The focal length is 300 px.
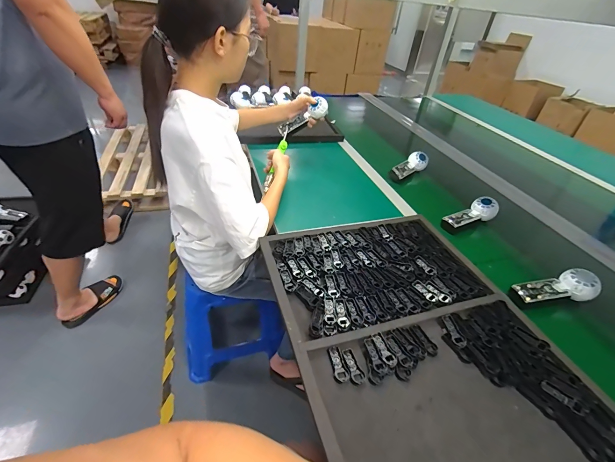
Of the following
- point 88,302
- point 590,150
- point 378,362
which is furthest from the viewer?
point 590,150

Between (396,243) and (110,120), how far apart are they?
960mm

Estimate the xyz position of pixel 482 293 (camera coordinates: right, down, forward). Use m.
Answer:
(0.338, 0.121, 0.584)

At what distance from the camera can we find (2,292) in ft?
4.121

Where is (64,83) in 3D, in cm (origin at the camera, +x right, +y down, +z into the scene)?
(-68.3, -41.3, 85.0)

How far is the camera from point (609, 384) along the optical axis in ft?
2.582

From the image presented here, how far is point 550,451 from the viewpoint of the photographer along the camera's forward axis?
0.396 metres

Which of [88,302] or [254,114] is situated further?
[88,302]

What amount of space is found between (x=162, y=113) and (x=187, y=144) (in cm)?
11.4

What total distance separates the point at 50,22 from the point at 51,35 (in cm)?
3.0

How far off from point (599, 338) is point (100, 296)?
1750mm

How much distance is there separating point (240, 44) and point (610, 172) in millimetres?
2288

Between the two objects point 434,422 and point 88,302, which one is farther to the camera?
point 88,302

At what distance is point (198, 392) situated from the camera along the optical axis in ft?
3.593

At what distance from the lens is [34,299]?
4.276ft

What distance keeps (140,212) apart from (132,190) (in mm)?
140

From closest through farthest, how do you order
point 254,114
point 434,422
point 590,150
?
point 434,422 < point 254,114 < point 590,150

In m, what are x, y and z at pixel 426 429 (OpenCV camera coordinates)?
(0.157, 0.263, 0.400)

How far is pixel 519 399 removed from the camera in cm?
44.7

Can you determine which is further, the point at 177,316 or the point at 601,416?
the point at 177,316

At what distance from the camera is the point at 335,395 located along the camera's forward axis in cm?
43.7

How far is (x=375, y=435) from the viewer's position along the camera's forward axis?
0.402 meters

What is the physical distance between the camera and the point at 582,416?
0.422m
